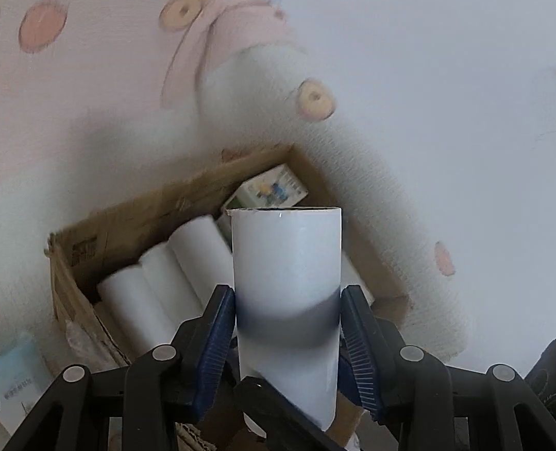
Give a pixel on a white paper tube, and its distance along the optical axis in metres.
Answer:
285,281, 0.112 metres
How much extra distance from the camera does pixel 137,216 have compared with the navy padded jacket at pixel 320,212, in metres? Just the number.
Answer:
navy padded jacket not visible
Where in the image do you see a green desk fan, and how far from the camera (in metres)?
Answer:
green desk fan not found
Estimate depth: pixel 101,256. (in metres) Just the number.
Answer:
0.218
